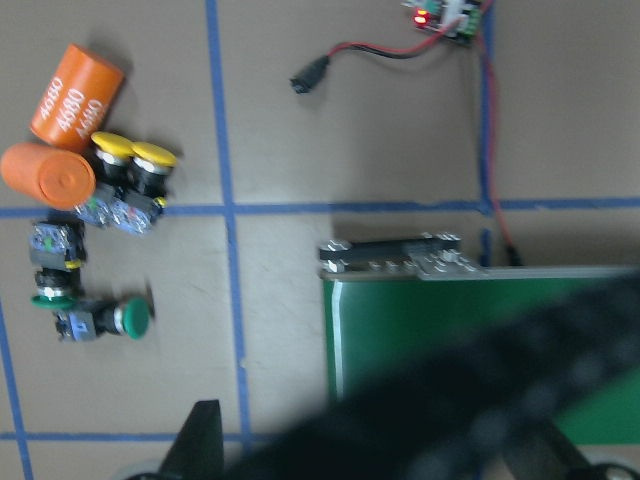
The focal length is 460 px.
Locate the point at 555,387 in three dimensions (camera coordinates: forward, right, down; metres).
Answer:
(0.146, 0.074, 0.046)

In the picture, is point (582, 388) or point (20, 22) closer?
point (582, 388)

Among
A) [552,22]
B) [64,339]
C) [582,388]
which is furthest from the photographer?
[64,339]

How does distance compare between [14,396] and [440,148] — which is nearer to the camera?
[440,148]

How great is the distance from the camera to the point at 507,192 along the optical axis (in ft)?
1.41

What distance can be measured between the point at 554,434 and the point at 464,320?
0.27 metres

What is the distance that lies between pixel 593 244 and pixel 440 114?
0.627 ft

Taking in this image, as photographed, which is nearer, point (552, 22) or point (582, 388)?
point (582, 388)

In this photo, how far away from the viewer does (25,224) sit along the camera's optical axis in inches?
17.93

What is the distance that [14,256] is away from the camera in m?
0.46

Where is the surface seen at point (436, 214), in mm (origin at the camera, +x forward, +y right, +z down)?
(435, 107, -26)

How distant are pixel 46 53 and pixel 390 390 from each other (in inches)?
17.67

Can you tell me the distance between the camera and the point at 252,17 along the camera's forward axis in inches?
16.04

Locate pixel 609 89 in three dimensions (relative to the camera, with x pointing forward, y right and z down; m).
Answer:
(0.412, 0.255, -0.136)

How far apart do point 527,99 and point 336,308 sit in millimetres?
253

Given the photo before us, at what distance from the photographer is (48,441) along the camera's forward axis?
19.44 inches

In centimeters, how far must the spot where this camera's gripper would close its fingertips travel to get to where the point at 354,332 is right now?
22.4

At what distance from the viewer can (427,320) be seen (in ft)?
1.25

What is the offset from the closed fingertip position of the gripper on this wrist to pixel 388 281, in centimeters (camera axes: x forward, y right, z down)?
(21.4, 4.1, -2.5)

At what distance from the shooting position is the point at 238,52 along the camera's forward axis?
41.3cm

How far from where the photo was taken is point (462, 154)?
1.393ft

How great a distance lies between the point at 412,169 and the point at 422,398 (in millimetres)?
314

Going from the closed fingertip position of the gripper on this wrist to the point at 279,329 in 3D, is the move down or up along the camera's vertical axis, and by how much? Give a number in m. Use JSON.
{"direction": "down", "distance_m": 0.030}

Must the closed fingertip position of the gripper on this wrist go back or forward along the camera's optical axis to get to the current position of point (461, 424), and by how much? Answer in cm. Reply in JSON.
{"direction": "back", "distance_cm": 2.8}

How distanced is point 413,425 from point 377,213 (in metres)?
0.32

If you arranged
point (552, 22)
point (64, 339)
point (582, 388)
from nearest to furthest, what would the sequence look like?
1. point (582, 388)
2. point (552, 22)
3. point (64, 339)

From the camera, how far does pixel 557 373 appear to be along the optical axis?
0.488 feet
